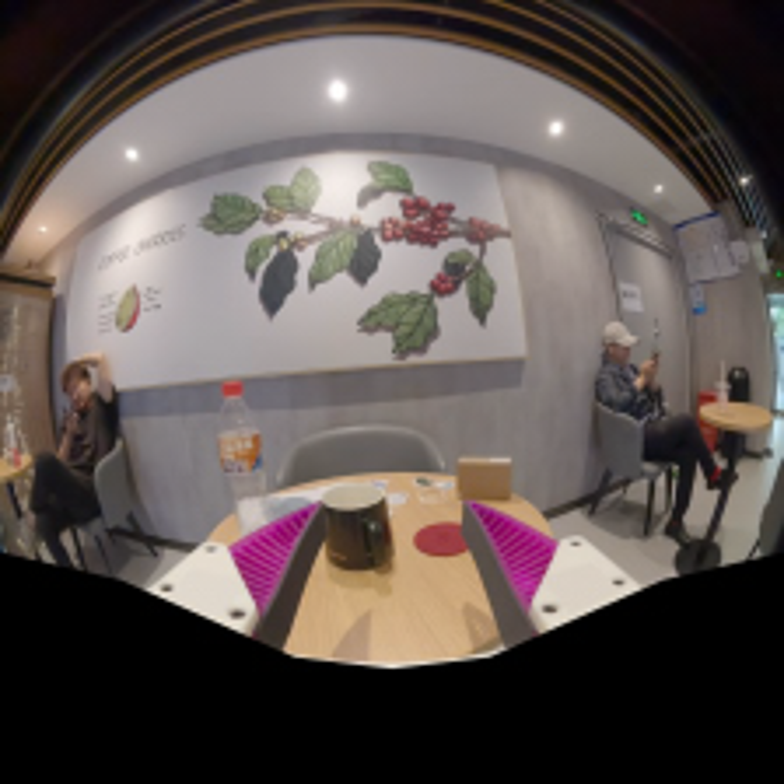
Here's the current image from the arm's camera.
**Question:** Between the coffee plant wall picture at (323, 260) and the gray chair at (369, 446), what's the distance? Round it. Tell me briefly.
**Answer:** The distance is about 0.89 m.

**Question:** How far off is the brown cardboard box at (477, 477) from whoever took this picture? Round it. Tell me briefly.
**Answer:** Somewhere near 0.53 m.

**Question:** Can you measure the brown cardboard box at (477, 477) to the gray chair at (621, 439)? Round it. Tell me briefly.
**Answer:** roughly 1.37 m

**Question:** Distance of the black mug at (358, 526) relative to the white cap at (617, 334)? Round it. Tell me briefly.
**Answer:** Somewhere around 1.94 m.

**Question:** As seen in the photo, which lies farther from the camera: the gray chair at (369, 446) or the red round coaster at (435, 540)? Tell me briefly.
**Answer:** Farther: the gray chair

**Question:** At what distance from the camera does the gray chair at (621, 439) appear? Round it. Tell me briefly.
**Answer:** I'd estimate 1.32 m.

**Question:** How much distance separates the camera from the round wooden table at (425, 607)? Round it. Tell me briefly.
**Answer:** Looks like 0.26 m.

